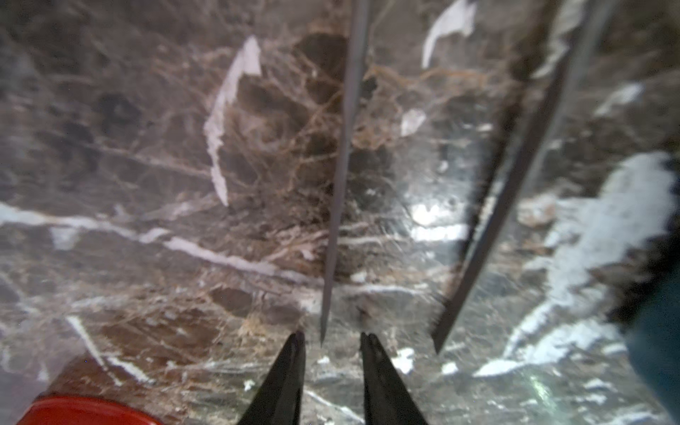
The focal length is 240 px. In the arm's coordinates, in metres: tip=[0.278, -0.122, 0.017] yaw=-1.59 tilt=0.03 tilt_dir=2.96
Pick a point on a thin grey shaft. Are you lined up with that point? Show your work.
Thin grey shaft: pixel (338, 199)
Where the gripper would land: (332, 329)
Offset right in the picture ≈ 0.002 m
Offset up in the picture ≈ 0.058 m
Picture right, in the arm's axes = (cos(yaw), sin(yaw)) = (cos(-1.59), sin(-1.59)) = (-0.019, -1.000)
Picture up, in the arm's axes = (-sin(yaw), cos(yaw)) = (1.000, -0.019)
Move = offset right · picture right + offset up · picture up = 0.002 · (-0.019, -1.000) + 0.058 · (1.000, -0.019) = (0.058, -0.003) m
Goal = tip + move = (0.278, -0.122) + (0.058, -0.003) = (0.336, -0.125) m
Distance to move = √(0.058² + (-0.003)²) = 0.058 m
Lined up (within 0.02 m)? 0.058 ≥ 0.02, so no
